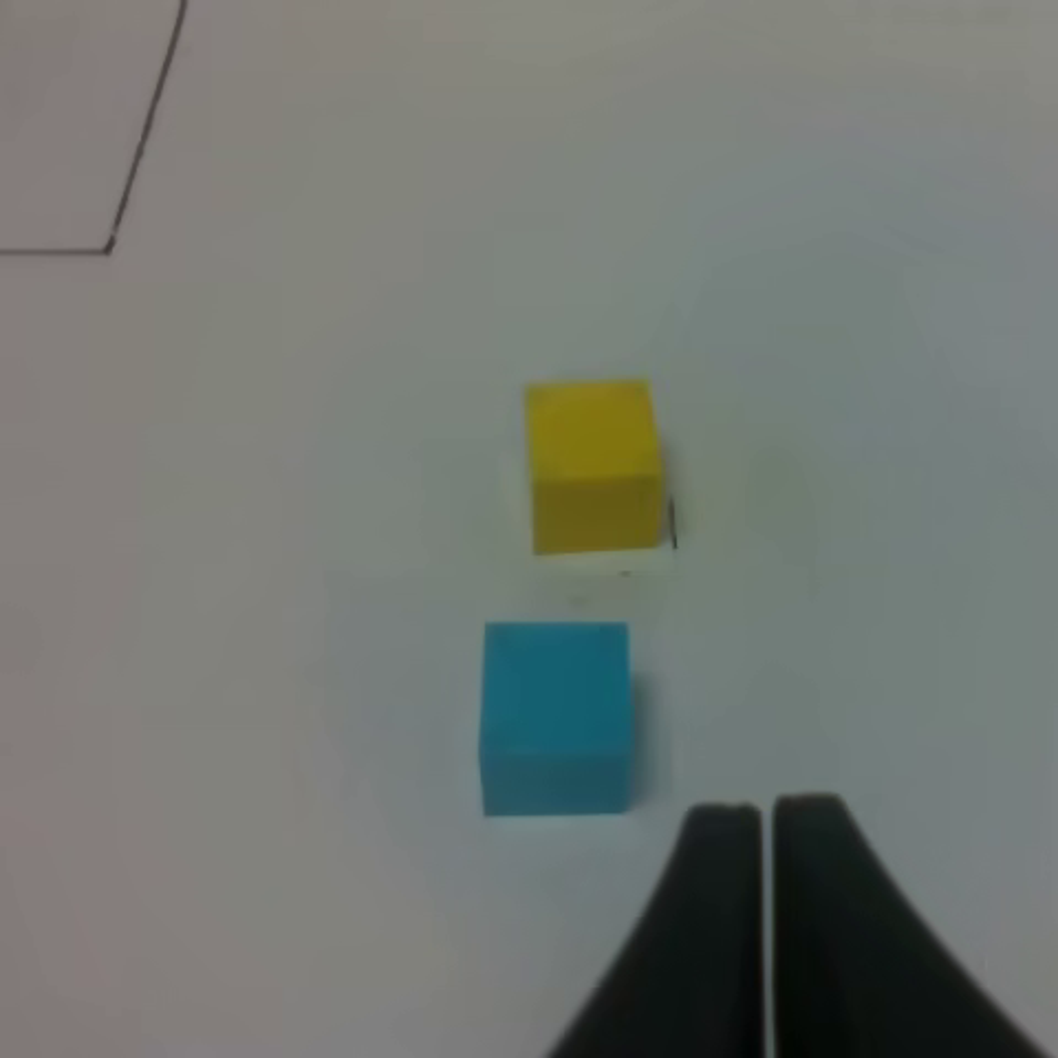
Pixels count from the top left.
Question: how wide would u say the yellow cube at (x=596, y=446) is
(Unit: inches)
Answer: I'd estimate 1.5 inches.

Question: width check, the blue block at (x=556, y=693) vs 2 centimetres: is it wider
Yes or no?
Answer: yes

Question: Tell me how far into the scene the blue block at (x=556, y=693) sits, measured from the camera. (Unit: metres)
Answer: Its depth is about 0.355 metres.

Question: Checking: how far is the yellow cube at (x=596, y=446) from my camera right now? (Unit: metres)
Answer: Close to 0.405 metres.

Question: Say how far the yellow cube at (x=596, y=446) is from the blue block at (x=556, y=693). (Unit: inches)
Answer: 3.4 inches

